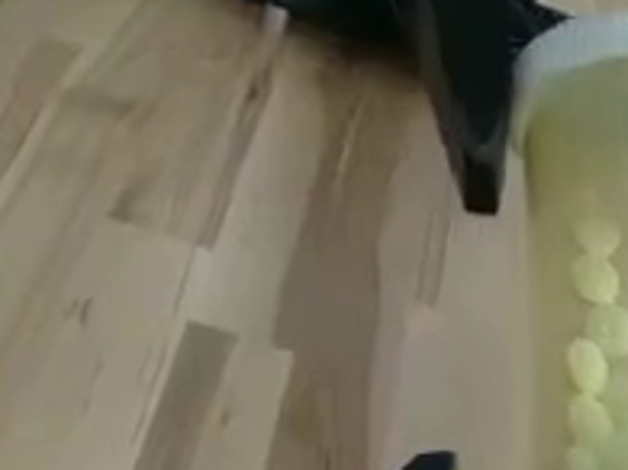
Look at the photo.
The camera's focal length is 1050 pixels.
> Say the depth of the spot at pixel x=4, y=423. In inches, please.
about 15.1 in
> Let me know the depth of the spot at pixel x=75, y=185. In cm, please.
about 46.4 cm
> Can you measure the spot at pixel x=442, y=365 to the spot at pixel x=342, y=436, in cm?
about 6.1 cm
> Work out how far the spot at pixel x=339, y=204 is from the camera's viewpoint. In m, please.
about 0.496 m
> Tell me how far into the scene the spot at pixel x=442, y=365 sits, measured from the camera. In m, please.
about 0.448 m
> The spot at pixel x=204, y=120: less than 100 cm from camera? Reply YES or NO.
YES
